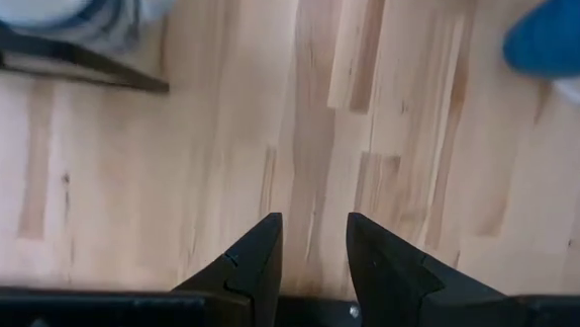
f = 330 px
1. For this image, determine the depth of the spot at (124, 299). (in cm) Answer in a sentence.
The distance from the camera to the spot at (124, 299) is 3.5cm.
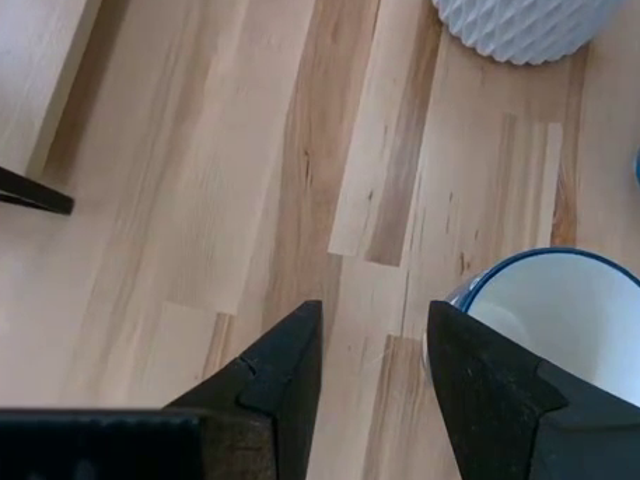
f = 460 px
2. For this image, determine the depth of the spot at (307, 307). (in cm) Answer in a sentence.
The distance from the camera to the spot at (307, 307) is 10.2cm.
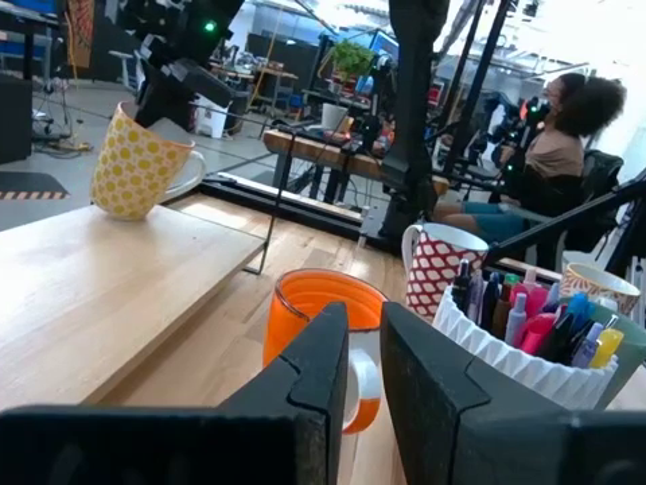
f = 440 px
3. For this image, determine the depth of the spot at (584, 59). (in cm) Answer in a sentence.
The distance from the camera to the spot at (584, 59) is 353.9cm.
